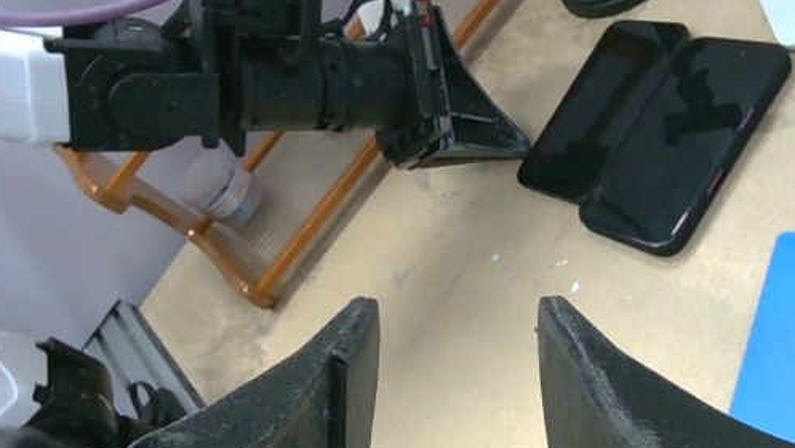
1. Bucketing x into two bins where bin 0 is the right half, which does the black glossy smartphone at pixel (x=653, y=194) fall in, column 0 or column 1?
column 0
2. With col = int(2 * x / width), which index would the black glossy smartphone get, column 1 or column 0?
column 1
